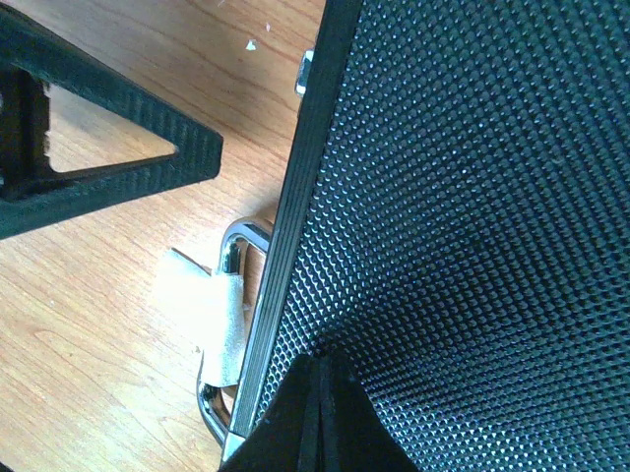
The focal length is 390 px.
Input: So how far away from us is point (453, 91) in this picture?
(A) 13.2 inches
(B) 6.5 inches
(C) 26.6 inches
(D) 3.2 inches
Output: D
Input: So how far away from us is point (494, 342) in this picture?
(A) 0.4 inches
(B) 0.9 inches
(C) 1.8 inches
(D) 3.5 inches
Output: D
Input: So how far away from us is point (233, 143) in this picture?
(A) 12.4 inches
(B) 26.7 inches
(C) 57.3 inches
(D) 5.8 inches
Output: D
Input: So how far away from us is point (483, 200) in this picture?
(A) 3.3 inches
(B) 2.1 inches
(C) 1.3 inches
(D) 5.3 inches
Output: A
